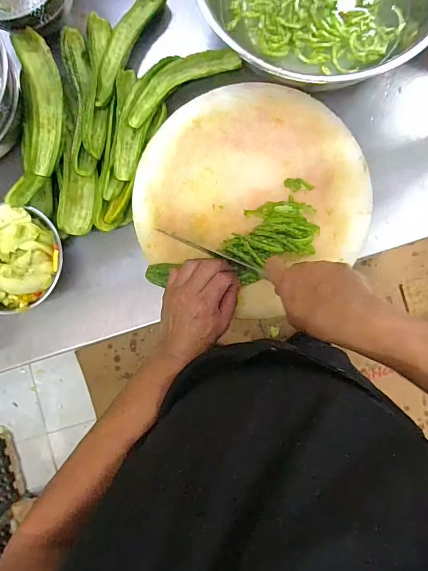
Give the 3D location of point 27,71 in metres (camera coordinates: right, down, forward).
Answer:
(-0.290, -0.333, 0.583)

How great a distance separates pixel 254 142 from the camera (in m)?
0.576

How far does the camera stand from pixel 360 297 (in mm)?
398

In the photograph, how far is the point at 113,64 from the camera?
0.644 metres

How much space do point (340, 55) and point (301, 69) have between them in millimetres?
67

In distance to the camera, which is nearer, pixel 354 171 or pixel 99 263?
pixel 354 171

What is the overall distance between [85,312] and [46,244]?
0.139 meters

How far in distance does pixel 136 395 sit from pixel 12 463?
4.791 ft

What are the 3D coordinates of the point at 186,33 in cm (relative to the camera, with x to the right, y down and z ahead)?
(-5.1, -46.5, 69.2)

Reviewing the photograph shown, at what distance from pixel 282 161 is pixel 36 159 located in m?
0.381

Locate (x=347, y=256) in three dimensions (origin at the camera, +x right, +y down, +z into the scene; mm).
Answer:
(201, -44, 563)

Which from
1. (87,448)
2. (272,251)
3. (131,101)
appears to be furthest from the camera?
(131,101)

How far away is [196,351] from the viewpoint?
0.480 meters

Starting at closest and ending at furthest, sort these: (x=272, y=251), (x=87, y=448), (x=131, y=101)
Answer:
1. (x=87, y=448)
2. (x=272, y=251)
3. (x=131, y=101)

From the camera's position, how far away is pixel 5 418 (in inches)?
63.40

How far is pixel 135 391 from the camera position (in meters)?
0.477

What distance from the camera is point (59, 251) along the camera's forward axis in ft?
1.914

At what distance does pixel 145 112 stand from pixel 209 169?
161 millimetres

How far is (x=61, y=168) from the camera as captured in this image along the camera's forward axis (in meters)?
0.605

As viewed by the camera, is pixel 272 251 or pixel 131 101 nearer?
pixel 272 251

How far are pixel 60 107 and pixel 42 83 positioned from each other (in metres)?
0.042

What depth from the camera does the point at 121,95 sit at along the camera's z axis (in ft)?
1.995

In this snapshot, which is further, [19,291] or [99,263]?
[99,263]
